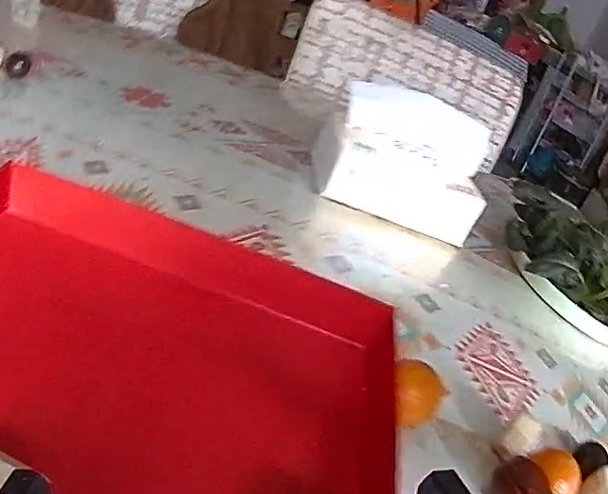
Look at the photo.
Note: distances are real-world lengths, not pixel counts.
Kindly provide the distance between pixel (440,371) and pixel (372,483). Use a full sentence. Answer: Measured in 3D, the distance from pixel (440,371) to pixel (372,483) is 13.6 cm.
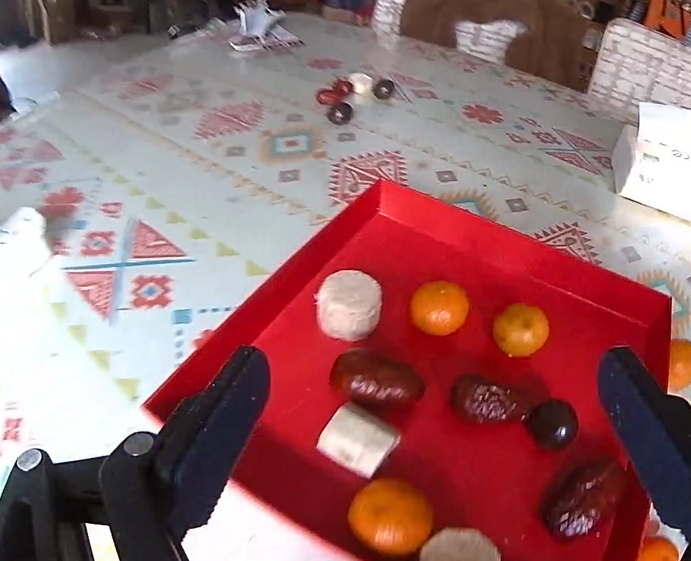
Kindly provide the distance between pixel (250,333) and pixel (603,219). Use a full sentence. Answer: Measured in 3D, the distance from pixel (250,333) to pixel (603,219) is 32.7 cm.
